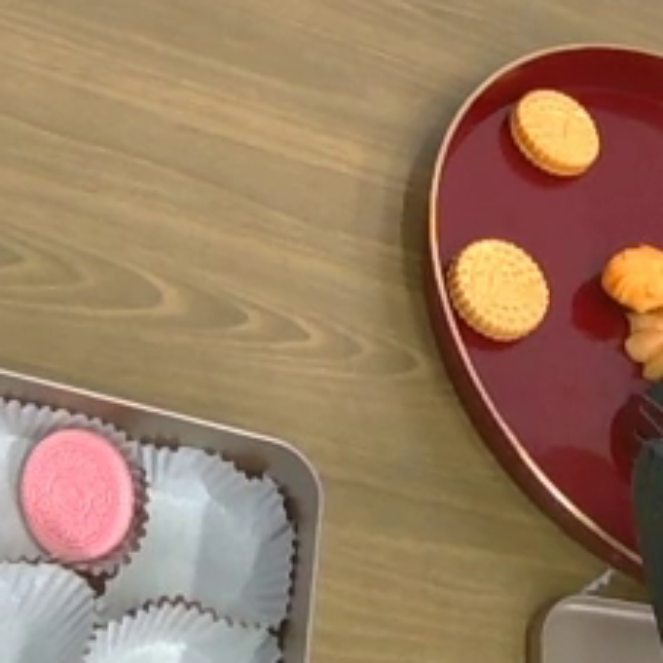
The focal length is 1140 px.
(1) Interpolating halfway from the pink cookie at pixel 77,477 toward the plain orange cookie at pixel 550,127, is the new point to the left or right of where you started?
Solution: right
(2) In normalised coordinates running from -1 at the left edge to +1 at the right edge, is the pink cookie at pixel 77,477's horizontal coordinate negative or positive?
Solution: negative
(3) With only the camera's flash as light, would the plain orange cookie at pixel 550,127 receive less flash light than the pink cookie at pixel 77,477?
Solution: yes
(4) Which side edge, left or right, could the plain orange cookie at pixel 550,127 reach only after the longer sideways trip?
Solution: left
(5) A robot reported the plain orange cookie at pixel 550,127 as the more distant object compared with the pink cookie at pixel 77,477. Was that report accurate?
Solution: yes
